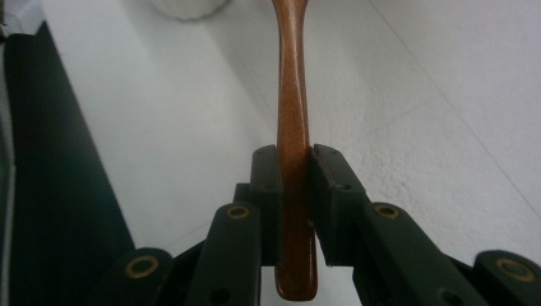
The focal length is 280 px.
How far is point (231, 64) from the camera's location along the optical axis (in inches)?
7.01

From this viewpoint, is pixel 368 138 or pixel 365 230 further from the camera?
pixel 368 138

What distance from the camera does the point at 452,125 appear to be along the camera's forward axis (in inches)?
6.17

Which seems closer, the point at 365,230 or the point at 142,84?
the point at 365,230

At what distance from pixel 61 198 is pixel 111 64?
0.09 meters

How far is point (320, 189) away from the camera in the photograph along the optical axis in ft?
0.27

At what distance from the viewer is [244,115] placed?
171 millimetres

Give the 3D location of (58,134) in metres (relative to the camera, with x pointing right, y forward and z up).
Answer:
(-0.140, 0.182, 0.012)

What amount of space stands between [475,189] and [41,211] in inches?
10.11

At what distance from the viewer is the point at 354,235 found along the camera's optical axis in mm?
74

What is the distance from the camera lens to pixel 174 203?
165 mm

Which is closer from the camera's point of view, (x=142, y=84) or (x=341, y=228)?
(x=341, y=228)

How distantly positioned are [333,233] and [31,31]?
0.828 ft

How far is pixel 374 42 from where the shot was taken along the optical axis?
0.17 metres

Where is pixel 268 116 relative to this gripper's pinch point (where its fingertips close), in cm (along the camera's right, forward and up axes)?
(-1.0, 5.7, 2.8)

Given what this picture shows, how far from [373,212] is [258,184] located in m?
0.03

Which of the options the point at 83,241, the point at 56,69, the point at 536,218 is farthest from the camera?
the point at 56,69

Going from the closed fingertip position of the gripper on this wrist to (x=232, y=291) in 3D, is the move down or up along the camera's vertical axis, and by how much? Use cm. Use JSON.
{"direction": "down", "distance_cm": 1.8}

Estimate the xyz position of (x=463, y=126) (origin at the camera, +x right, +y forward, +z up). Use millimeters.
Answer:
(110, 156, 15)

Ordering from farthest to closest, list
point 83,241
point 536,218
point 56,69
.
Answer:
1. point 56,69
2. point 83,241
3. point 536,218

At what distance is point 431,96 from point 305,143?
0.357ft

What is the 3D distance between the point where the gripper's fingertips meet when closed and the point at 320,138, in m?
0.06

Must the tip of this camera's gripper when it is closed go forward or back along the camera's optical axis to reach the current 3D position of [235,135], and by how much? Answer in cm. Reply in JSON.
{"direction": "forward", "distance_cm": 5.7}

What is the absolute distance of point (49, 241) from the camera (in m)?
0.17

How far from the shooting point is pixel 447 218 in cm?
14.8

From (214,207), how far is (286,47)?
0.10 m

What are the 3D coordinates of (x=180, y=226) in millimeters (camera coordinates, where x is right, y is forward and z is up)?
(-52, 162, -43)
